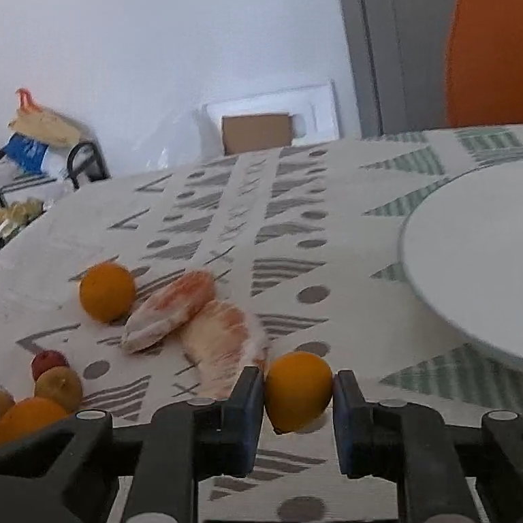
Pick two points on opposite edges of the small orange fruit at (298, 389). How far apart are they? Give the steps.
Actual size ≈ 2.0 cm
Edges: (298, 351), (298, 430)
Apparent size = 430 − 351 = 79 px
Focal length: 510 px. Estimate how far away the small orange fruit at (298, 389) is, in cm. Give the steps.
Depth = focal length × actual size ÷ apparent size = 510 × 2.0 ÷ 79 = 12.9 cm
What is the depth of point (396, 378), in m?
0.231
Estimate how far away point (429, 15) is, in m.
1.479
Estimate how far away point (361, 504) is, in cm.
17.9
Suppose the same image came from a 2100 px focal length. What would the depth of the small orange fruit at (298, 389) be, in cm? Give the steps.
Depth = focal length × actual size ÷ apparent size = 2100 × 2.0 ÷ 79 = 53.2 cm
